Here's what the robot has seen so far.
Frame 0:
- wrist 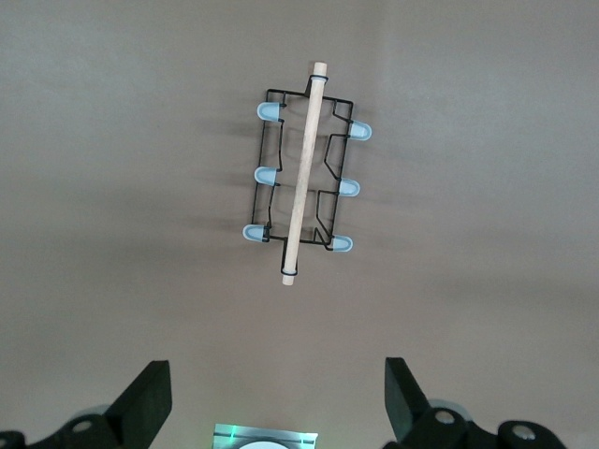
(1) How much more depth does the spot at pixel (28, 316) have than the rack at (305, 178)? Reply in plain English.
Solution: I'd say 15.8 centimeters.
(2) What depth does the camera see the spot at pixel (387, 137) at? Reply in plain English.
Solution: Roughly 56.3 centimeters.
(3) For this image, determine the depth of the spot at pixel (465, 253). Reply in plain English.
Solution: Roughly 61.1 centimeters.
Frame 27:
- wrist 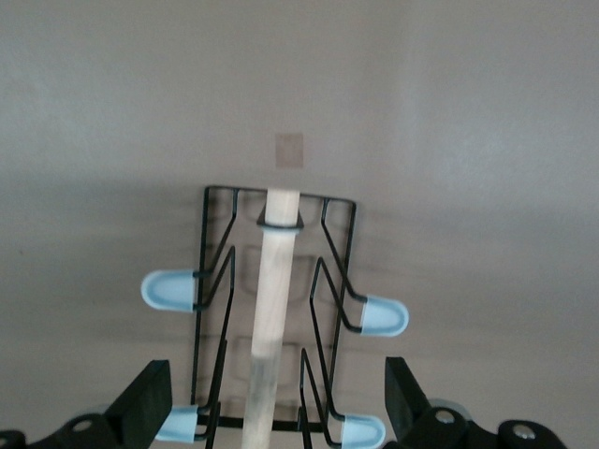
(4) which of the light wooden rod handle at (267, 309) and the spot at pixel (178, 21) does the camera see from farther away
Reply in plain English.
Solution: That's the spot at pixel (178, 21).
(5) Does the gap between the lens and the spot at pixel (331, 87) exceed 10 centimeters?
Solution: yes
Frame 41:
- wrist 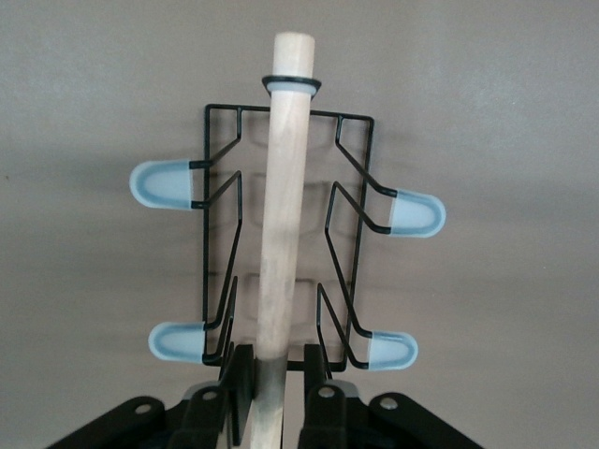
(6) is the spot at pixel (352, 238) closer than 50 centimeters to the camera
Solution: yes
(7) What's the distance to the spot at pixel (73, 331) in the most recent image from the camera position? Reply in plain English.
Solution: Looks like 32.6 centimeters.
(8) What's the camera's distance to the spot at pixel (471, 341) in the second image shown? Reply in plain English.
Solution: The camera is 35.1 centimeters from the spot at pixel (471, 341) in the second image shown.
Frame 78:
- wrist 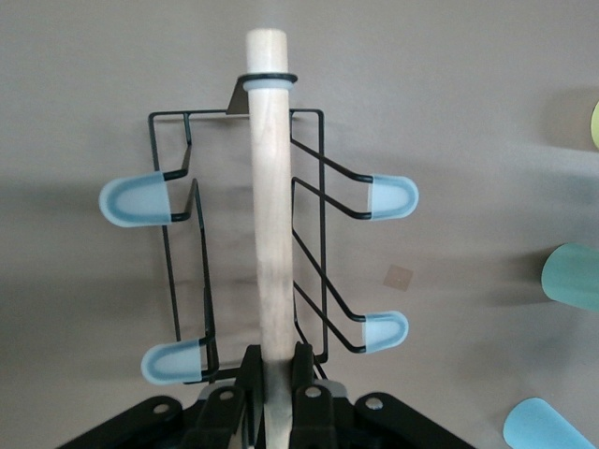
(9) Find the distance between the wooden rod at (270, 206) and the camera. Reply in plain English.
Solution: Looks like 13.3 centimeters.
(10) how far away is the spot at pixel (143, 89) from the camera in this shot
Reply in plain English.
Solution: 29.0 centimeters or so.
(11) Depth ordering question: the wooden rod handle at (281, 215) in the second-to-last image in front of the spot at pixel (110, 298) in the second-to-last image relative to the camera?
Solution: yes
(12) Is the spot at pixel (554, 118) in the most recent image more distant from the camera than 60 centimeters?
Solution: no
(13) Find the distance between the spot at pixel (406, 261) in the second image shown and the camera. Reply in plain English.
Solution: I'd estimate 33.4 centimeters.
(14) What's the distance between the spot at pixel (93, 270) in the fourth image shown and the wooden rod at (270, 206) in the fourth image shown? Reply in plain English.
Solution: I get 24.4 centimeters.
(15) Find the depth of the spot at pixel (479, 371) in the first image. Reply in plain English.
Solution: Maybe 66.4 centimeters.
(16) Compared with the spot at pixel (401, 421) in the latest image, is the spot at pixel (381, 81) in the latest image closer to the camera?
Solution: no
